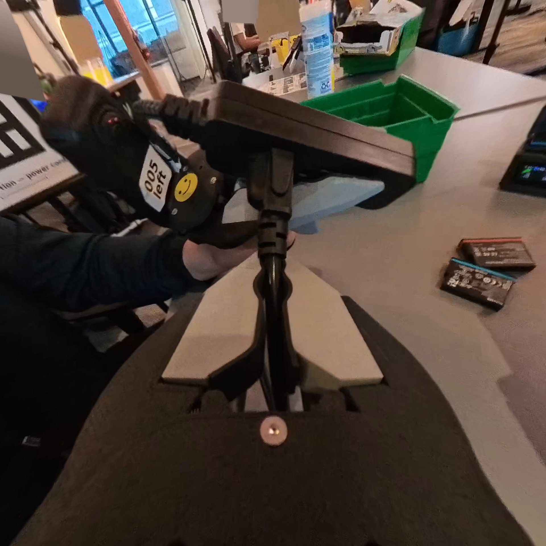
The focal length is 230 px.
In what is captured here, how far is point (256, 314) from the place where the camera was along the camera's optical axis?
8.6 cm

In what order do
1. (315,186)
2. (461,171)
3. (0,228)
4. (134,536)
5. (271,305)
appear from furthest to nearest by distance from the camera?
(461,171) > (0,228) > (315,186) > (271,305) > (134,536)

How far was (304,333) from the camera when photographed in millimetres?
78

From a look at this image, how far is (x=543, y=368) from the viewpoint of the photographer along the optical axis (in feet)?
0.618

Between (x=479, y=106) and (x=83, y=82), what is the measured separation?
70.2cm

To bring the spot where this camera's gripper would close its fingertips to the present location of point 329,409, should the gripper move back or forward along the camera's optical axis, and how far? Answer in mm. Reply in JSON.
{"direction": "back", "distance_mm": 96}

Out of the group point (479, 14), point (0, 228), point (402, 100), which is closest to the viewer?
point (0, 228)

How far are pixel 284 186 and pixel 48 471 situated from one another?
1.217 feet

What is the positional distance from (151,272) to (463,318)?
36.7 cm

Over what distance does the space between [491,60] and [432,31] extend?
6.174ft

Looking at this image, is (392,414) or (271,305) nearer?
(392,414)

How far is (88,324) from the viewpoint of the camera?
126.7 centimetres

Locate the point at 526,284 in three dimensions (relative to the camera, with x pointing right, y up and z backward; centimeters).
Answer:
(25.8, -1.2, -23.4)

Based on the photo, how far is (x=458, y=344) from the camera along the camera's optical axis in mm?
213

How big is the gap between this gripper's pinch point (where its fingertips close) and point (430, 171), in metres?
0.387

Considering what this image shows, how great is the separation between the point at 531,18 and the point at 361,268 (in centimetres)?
555.9

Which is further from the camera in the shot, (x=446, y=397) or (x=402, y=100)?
(x=402, y=100)

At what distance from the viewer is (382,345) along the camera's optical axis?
0.244 feet

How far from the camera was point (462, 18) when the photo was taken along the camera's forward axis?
264.0cm

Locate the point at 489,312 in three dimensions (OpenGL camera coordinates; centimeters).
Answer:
(21.2, -3.9, -22.5)

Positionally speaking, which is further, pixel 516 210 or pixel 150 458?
pixel 516 210

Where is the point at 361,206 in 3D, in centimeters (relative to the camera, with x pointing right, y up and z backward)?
(5.9, 4.4, -15.2)

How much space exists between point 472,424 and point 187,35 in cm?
633.4

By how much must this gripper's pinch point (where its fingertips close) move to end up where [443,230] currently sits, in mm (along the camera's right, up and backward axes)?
(225, 42, -149)

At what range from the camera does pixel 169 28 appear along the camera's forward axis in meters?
4.177

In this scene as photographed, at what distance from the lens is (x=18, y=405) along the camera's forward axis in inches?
9.67

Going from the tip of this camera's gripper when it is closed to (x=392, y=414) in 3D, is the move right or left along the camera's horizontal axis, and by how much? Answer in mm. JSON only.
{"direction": "right", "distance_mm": 30}
